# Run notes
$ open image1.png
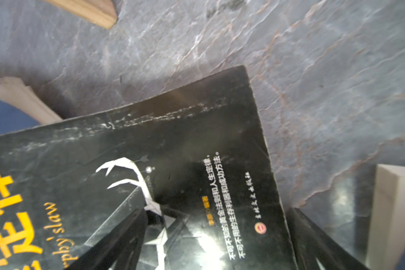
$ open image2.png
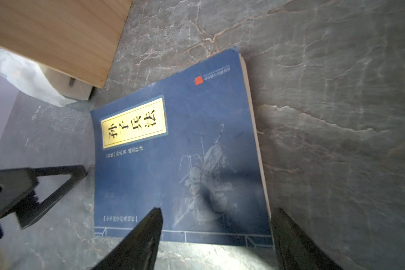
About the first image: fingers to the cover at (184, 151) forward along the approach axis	0.011 metres
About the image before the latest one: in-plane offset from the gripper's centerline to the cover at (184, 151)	left 0.017 metres, up 0.038 metres
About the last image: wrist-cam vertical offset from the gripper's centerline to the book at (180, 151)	up 0.016 metres
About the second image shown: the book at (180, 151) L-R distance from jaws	left 0.028 metres
